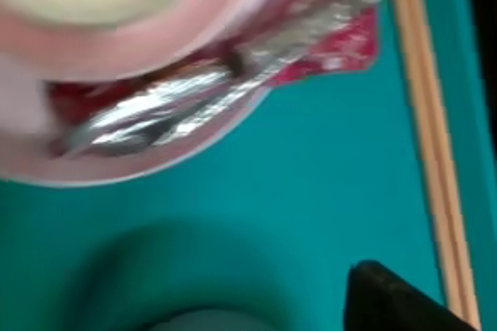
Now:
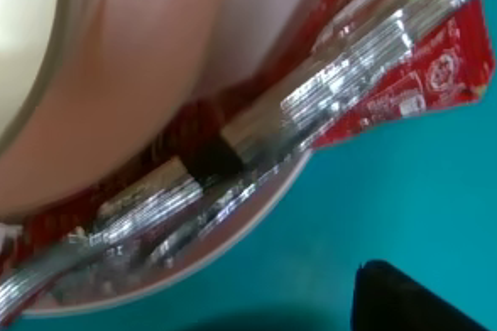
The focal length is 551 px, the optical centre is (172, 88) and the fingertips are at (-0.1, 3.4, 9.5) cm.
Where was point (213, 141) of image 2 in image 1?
[229, 52]
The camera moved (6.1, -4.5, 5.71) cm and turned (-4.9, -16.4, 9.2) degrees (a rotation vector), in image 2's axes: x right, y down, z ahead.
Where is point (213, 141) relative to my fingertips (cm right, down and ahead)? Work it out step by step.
In image 1: (229, 52)
Lens distortion: small
Without the rotation = (229, 52) rotated by (4.9, 16.4, -9.2) degrees = (388, -23)
Disparity in x = 388 - 213 = 175 px
Pixels from centre = 388 - 172 = 216 px
Depth = (focal length × move right - pixels from centre × move ahead) / disparity = (551 × 6.1 - 216 × 5.71) / 175 = (3361.1 - 1233.36) / 175 = 2127.74 / 175 = 12.2 cm
Right of the camera = (x - centre x) × depth / focal length = (213 - 172) × 12.2 / 551 = 0.9 cm
Down from the camera = (y - centre y) × depth / focal length = (141 - 88) × 12.2 / 551 = 1.2 cm
Offset = (right, down, depth) - fingertips = (0.9, 1.2, 12.2) - (-0.1, 3.4, 9.5) = (1.0, -2.2, 2.7) cm
Between the fingers? no
